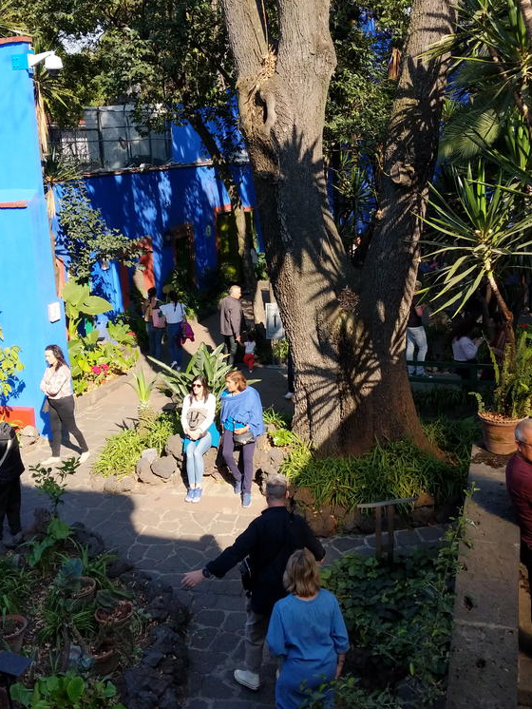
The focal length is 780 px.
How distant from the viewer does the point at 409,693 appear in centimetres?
519

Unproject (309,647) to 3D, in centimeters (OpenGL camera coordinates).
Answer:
(23, -157, -432)

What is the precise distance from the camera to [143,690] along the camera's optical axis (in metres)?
5.04

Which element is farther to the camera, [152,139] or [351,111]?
[152,139]

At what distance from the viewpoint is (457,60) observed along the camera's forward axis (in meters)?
6.62

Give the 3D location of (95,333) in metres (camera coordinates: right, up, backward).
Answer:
(-2.69, 0.34, -12.32)

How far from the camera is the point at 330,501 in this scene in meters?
7.74

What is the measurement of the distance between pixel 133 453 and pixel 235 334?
3337 millimetres

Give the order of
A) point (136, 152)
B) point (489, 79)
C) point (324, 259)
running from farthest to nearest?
1. point (136, 152)
2. point (324, 259)
3. point (489, 79)

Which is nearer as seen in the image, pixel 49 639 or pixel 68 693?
pixel 68 693

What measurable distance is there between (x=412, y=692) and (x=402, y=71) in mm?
5274

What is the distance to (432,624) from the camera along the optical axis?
4410 millimetres

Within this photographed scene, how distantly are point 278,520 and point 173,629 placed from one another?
1.39 m

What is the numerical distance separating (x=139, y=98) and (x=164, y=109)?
0.63 meters

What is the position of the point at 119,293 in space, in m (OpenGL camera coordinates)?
(-2.70, 1.13, -14.33)

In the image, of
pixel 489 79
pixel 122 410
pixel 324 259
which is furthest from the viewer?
pixel 122 410

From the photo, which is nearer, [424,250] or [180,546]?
[180,546]

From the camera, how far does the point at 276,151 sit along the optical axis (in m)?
7.60

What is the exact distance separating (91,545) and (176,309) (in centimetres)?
604

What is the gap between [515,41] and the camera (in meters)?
6.09

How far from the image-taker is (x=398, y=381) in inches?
323

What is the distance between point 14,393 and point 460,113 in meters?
7.20

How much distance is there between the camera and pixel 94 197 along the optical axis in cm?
1344
